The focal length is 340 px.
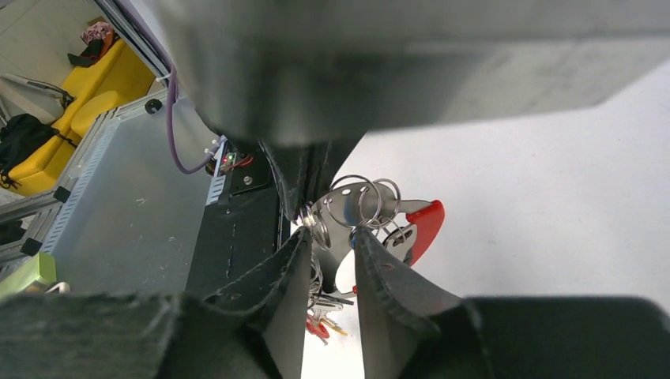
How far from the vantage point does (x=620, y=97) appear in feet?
1.28

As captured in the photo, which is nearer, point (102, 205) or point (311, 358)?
point (311, 358)

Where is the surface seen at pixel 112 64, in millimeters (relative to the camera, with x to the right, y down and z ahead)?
(-1643, -947, 2491)

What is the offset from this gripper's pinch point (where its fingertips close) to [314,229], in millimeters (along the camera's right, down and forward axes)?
(-9, 1, 21)

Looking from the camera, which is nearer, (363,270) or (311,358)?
(363,270)

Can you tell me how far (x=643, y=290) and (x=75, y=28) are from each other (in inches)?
145.11

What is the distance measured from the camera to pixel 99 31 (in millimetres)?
2772

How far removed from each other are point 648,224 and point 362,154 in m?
0.31

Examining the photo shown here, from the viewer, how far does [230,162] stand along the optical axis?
568mm

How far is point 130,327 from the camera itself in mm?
31

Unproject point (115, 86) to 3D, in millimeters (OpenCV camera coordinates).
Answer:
(-1609, -778, 2476)

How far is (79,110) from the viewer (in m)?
2.24

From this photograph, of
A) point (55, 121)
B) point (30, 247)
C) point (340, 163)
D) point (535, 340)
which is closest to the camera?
point (535, 340)

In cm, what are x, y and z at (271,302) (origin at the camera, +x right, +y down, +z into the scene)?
(-1.3, 2.3, 7.0)

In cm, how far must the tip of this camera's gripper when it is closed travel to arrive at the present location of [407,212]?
5.5

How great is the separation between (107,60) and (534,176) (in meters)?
3.03

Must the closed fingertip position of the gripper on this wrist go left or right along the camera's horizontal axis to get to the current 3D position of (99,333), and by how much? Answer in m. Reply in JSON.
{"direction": "left", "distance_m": 0.020}

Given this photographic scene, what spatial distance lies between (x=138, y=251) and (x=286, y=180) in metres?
0.50

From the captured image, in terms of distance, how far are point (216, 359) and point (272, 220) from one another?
432 millimetres

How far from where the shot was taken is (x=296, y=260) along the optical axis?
0.10m

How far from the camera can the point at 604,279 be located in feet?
0.97

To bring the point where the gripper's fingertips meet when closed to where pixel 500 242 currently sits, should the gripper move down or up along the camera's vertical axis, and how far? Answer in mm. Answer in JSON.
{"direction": "down", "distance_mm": 33}

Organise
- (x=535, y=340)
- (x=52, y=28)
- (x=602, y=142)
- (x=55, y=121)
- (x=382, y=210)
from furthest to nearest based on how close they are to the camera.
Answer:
(x=52, y=28) > (x=55, y=121) > (x=602, y=142) > (x=382, y=210) > (x=535, y=340)

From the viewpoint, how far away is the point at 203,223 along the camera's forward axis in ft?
1.68

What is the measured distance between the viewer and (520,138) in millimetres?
408

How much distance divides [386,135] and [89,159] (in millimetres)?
706

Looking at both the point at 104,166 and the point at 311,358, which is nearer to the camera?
the point at 311,358
